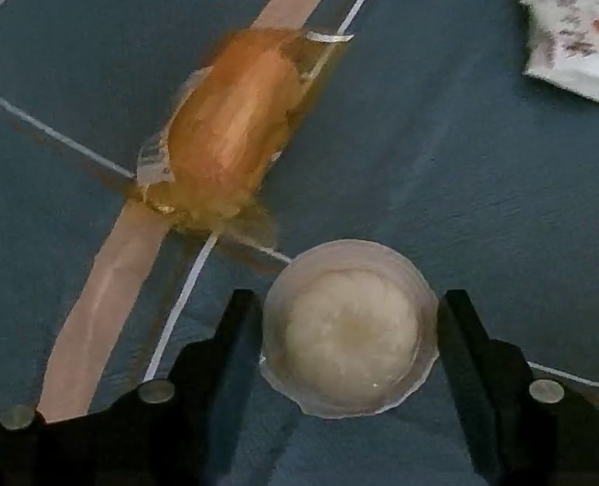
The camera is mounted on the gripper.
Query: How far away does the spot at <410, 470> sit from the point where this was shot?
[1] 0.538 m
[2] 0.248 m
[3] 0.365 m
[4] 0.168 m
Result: 4
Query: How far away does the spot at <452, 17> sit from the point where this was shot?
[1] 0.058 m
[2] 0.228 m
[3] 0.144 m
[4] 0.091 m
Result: 2
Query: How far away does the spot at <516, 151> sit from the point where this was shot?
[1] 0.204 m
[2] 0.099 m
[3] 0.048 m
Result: 1
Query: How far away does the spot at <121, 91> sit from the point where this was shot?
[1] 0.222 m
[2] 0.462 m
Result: 1
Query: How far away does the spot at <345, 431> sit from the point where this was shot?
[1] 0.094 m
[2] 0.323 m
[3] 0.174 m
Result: 3
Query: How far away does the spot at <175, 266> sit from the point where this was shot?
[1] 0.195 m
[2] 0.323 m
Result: 1
